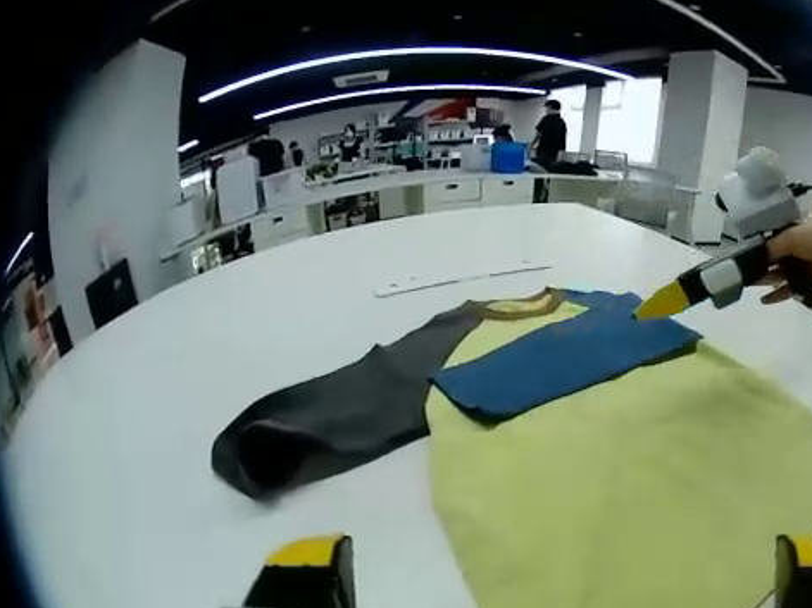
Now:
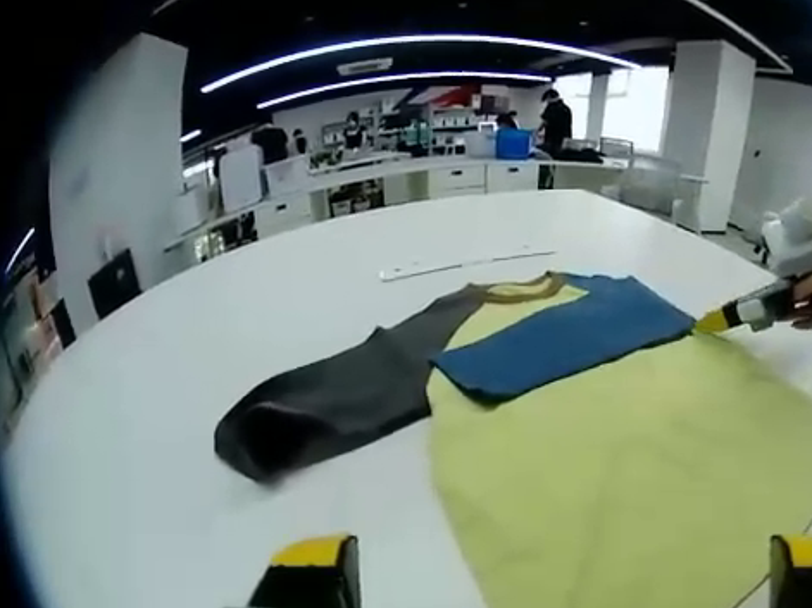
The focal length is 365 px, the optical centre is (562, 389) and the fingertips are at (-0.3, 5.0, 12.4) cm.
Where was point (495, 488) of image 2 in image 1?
[495, 507]
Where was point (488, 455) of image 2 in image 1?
[488, 475]
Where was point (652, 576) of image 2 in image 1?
[653, 594]
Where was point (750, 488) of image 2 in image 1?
[750, 504]
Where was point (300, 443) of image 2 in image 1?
[297, 462]
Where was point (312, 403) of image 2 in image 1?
[309, 421]
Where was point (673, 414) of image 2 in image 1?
[672, 431]
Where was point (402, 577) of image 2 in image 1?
[401, 596]
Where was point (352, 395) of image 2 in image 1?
[349, 413]
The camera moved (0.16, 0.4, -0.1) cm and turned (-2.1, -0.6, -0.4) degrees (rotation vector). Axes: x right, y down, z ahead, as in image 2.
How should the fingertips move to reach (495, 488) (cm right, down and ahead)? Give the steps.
Same point in image 1: (495, 507)
Lens distortion: small
Corrected for the turn = (495, 507) rotated by (2.1, 0.6, 0.4) degrees = (499, 492)
Disparity in x = 499 - 495 = 4 px, too small to triangulate
Depth by eye ≈ 22.8 cm
Right of the camera ≈ -4.3 cm
Down from the camera ≈ 6.4 cm
Offset = (right, down, depth) - fingertips = (-4.3, 6.4, 22.8) - (-0.3, 5.0, 12.4) = (-4.0, 1.4, 10.4) cm
Between the fingers? no
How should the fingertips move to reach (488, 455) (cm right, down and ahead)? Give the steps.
Same point in image 1: (488, 475)
Lens distortion: small
Corrected for the turn = (488, 475) rotated by (2.1, 0.6, 0.4) degrees = (492, 460)
Disparity in y = 460 - 455 = 5 px, too small to triangulate
Depth by eye ≈ 24.9 cm
Right of the camera = (x - centre x) × depth / focal length = (488 - 562) × 24.9 / 365 = -5.0 cm
Down from the camera = (y - centre y) × depth / focal length = (455 - 389) × 24.9 / 365 = 4.5 cm
Offset = (right, down, depth) - fingertips = (-5.0, 4.5, 24.9) - (-0.3, 5.0, 12.4) = (-4.7, -0.5, 12.5) cm
Between the fingers? no
